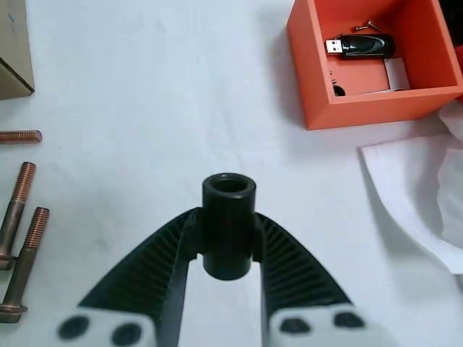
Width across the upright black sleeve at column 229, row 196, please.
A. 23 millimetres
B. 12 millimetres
A
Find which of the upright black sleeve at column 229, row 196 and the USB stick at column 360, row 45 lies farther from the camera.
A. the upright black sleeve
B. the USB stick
B
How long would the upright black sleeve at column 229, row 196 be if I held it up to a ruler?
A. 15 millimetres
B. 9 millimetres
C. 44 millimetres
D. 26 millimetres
C
